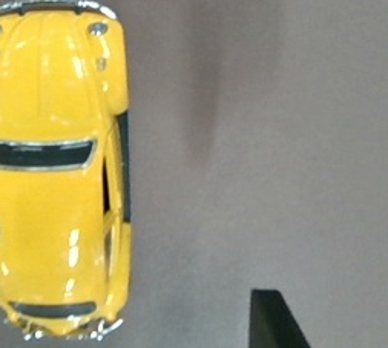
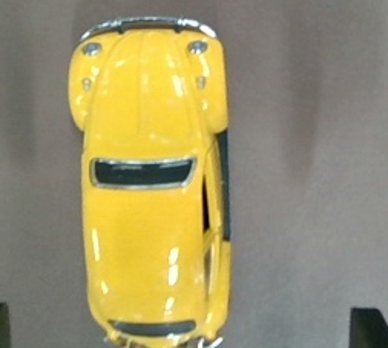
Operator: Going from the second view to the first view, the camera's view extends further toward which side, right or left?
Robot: right
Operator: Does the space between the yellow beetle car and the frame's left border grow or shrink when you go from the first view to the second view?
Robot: grow
